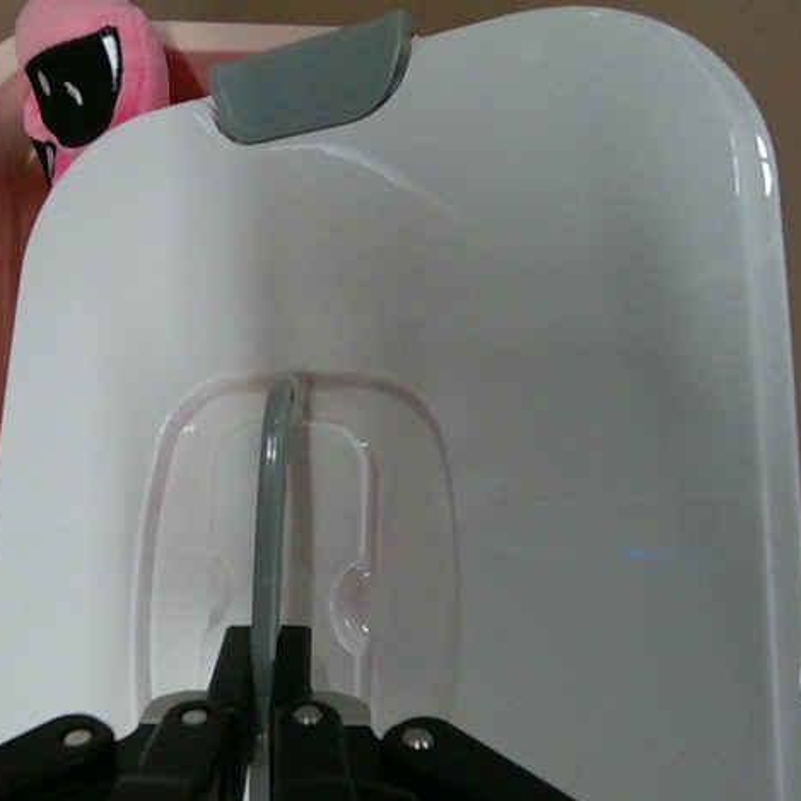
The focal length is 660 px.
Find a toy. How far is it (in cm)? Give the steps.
Pixel: (89, 77)
Opposite edges: (25, 95), (170, 79)
Span in pixels = sqrt((170 - 25)^2 + (95 - 79)^2) = 146 px
True span: about 5.5 cm
Depth = focal length * true span / span in pixels = 660 * 5.5 / 146 = 24.9 cm
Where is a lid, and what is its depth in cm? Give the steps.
Pixel: (576, 342)
Opposite edges: (12, 356), (797, 433)
Span in pixels = sqrt((797 - 12)^2 + (433 - 356)^2) = 789 px
True span: about 22.4 cm
Depth = focal length * true span / span in pixels = 660 * 22.4 / 789 = 18.7 cm
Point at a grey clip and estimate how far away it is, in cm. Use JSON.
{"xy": [311, 86], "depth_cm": 19.5}
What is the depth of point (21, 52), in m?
0.244
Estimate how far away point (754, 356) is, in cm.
17.0
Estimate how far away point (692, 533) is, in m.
0.175
